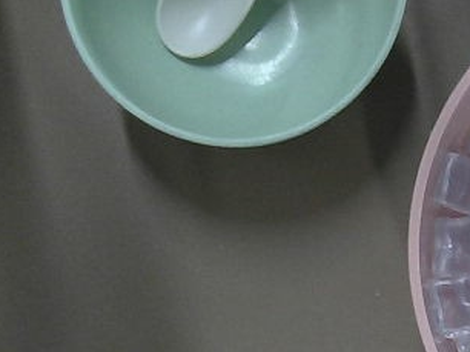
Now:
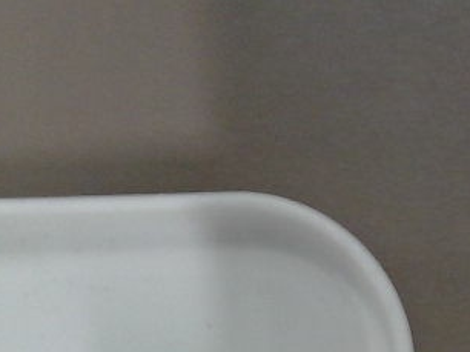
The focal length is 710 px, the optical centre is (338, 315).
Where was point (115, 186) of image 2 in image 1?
out of view
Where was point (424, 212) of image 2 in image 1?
out of view
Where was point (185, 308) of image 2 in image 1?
out of view
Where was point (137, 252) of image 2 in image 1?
out of view
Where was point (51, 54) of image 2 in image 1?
out of view
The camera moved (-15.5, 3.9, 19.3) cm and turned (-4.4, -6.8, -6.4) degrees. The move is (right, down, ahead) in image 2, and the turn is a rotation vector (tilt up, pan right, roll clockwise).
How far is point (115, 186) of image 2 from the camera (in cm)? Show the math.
In image 1: out of view, so can't triangulate
Estimated depth ≈ 16.7 cm
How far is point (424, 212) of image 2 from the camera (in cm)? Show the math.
In image 1: out of view, so can't triangulate
Estimated depth ≈ 16.0 cm
